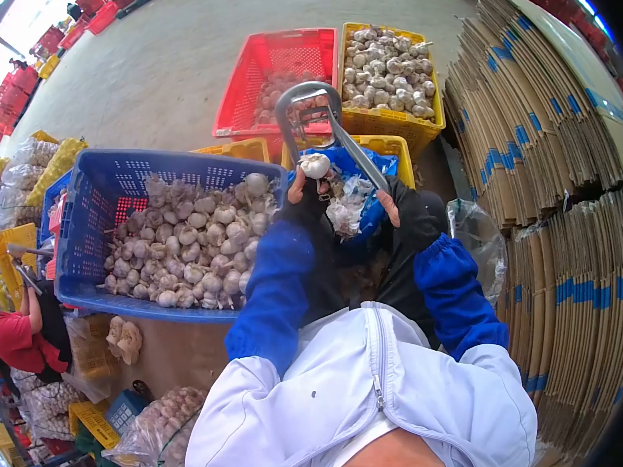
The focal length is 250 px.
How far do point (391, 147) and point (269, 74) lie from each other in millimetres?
793

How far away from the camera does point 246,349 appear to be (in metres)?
0.313

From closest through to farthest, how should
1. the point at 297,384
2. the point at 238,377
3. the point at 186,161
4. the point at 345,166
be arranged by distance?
the point at 297,384 < the point at 238,377 < the point at 186,161 < the point at 345,166

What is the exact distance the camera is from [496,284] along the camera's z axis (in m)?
0.436

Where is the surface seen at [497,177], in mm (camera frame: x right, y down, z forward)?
(589, -171, 593)

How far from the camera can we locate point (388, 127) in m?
0.833

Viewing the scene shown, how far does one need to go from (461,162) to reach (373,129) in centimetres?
38.3

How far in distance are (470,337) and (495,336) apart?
1.85 inches

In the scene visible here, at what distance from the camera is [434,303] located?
35.6 cm

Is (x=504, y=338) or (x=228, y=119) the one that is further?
(x=228, y=119)

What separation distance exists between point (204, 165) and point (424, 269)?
0.572 meters

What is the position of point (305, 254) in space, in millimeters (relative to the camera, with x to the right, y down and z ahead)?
(-11, 35, 414)

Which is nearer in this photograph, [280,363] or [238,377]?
[238,377]

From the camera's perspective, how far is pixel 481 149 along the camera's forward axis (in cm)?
65.5

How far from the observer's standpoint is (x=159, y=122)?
1169mm

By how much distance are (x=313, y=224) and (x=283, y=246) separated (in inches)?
2.74

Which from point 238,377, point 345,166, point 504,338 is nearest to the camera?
point 238,377

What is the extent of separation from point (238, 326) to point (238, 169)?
42.9 centimetres

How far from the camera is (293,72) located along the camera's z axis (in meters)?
1.026

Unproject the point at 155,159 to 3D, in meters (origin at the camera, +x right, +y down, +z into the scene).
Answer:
(-0.403, -0.195, 0.527)

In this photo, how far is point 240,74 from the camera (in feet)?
2.739

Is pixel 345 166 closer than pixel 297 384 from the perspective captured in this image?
No

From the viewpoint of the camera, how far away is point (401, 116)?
28.26 inches
